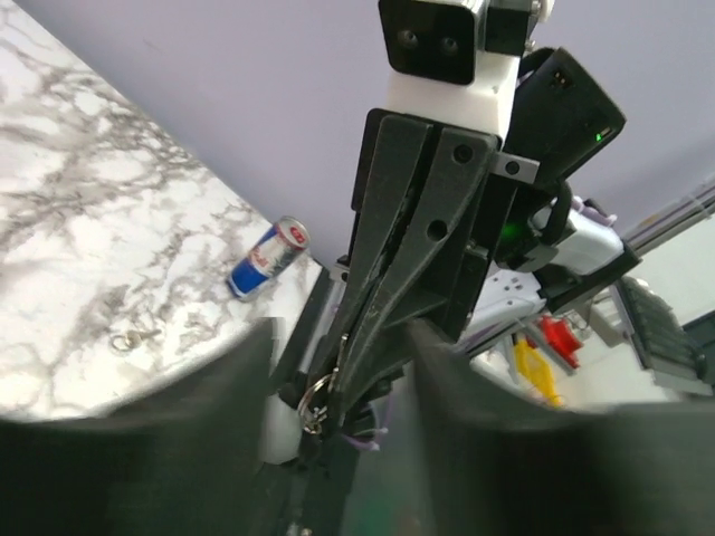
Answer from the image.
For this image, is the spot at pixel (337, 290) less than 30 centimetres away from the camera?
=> no
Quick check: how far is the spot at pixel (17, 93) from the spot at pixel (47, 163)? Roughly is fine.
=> My estimate is 12 centimetres.
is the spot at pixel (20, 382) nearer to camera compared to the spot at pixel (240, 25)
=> yes
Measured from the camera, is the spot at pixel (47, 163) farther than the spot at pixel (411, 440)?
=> no
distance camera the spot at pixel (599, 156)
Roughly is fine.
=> The depth is 67 centimetres.
